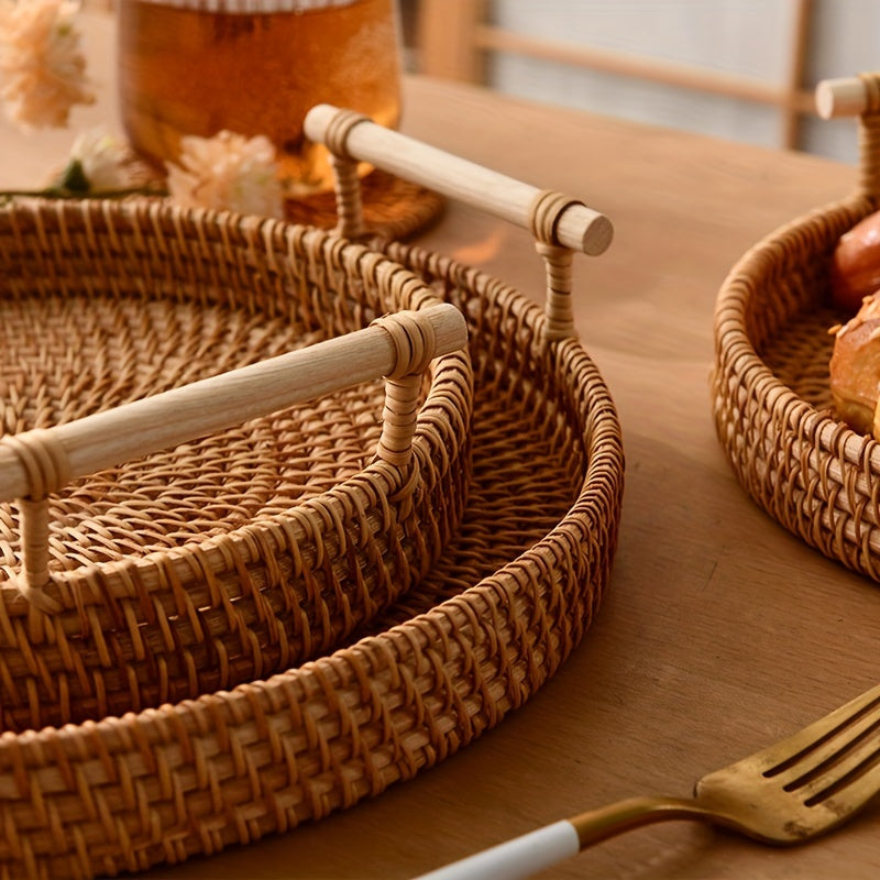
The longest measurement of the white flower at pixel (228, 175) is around 48 mm.
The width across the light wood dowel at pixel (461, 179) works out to 15 mm.
